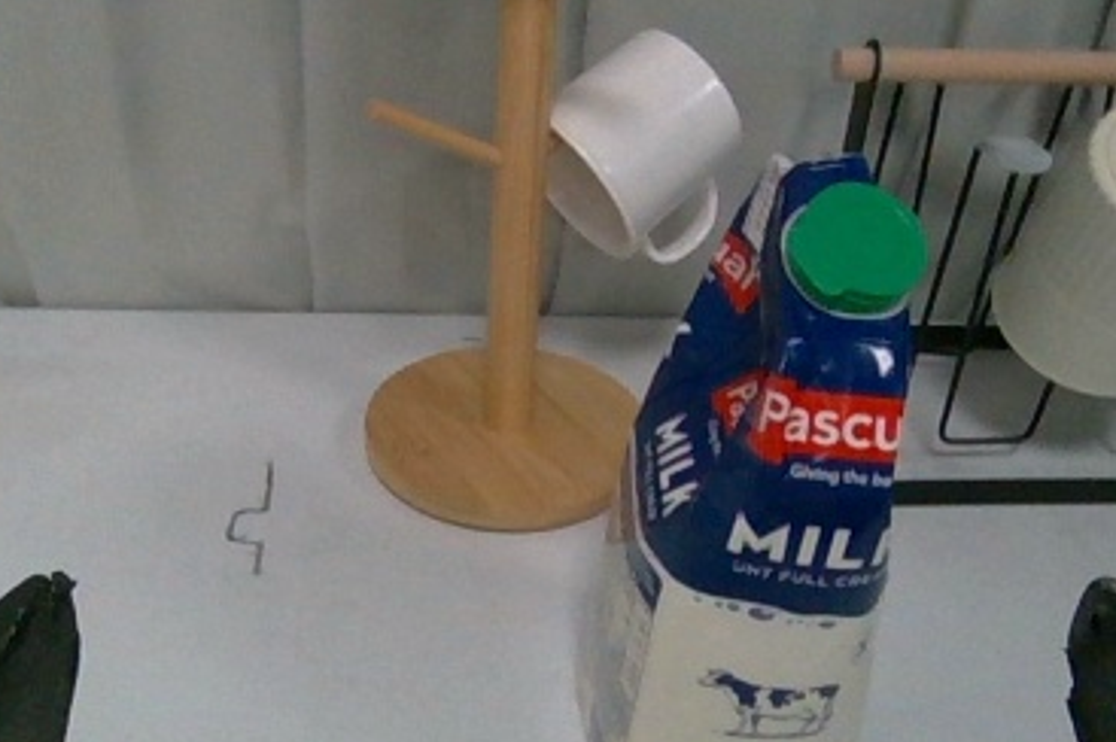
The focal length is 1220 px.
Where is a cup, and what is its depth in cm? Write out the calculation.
Location: (646, 123)
Edge pixels: (572, 225), (718, 79)
Size in pixels = sqrt((718 - 572)^2 + (225 - 79)^2) = 206 px
Actual size: about 8.2 cm
Distance = focal length * actual size / size in pixels = 1220 * 8.2 / 206 = 48.6 cm
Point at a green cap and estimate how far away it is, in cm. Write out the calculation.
Location: (856, 244)
Edge pixels: (809, 202), (904, 297)
Size in pixels = sqrt((904 - 809)^2 + (297 - 202)^2) = 134 px
Actual size: about 3.1 cm
Distance = focal length * actual size / size in pixels = 1220 * 3.1 / 134 = 28.2 cm
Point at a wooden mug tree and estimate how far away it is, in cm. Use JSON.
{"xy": [497, 436], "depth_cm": 53.4}
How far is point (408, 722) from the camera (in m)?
0.41
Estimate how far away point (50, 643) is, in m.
0.09
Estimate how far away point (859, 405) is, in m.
0.28
